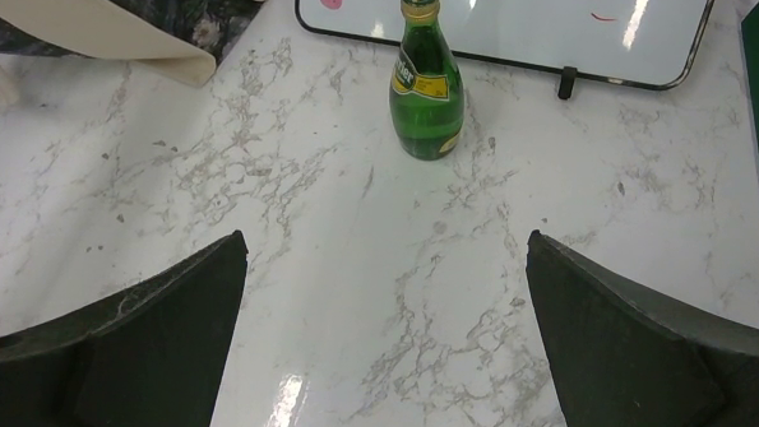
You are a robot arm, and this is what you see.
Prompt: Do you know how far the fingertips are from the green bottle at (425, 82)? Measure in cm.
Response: 27.2

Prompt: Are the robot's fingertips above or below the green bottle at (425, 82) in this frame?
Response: below

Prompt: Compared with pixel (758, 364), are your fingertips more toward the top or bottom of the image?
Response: top

